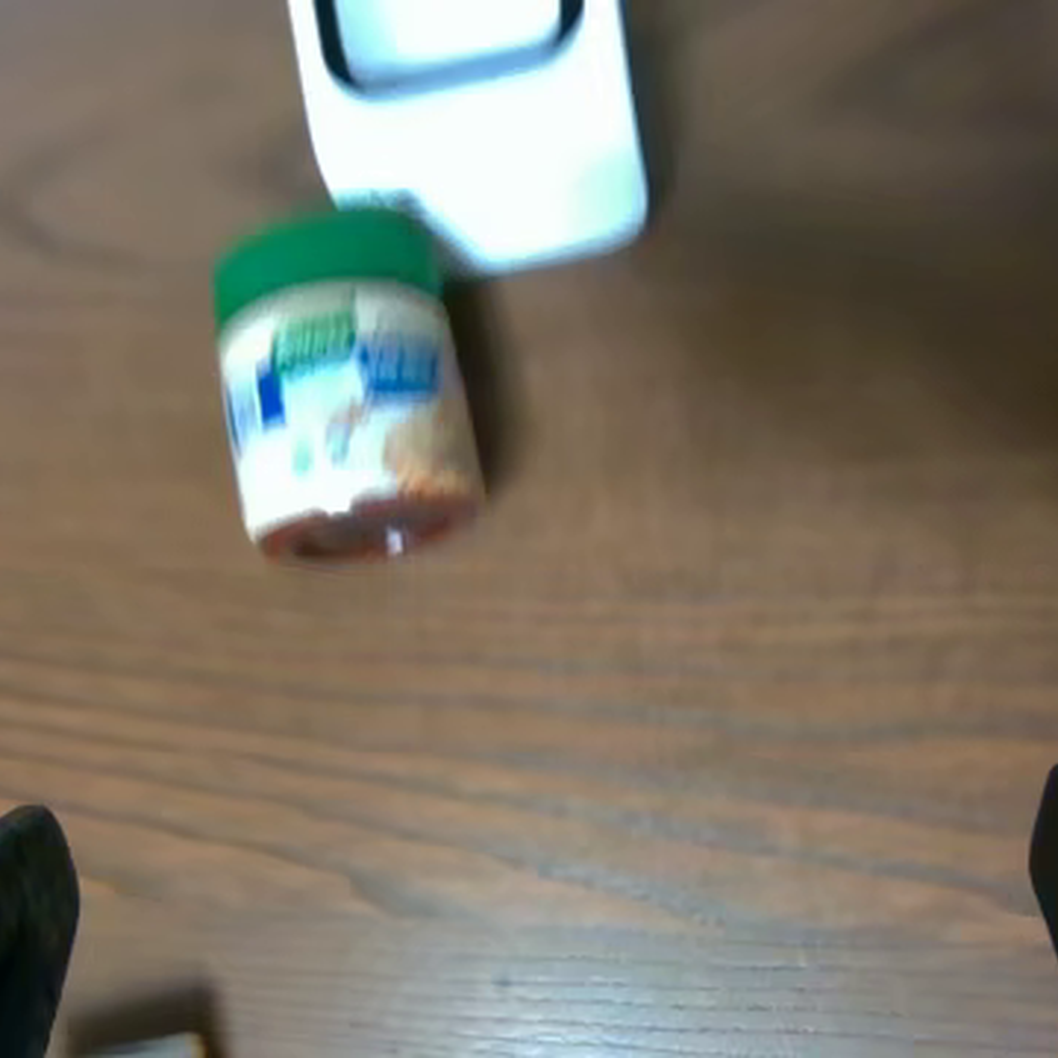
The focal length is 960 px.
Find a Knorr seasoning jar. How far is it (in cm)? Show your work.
Position in the image: (345, 395)
Edge pixels: (311, 215), (373, 556)
Size in pixels = √((373 - 311)² + (556 - 215)²) = 347 px
True size ≈ 9.7 cm
Depth = focal length × true size / size in pixels = 960 × 9.7 / 347 = 26.8 cm
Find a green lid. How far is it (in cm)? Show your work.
Position in the image: (345, 245)
Edge pixels: (217, 276), (432, 246)
Size in pixels = √((432 - 217)² + (276 - 246)²) = 217 px
True size ≈ 6.1 cm
Depth = focal length × true size / size in pixels = 960 × 6.1 / 217 = 27.0 cm
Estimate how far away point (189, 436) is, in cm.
32.3
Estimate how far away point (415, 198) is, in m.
0.27
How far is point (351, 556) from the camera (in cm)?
29.5
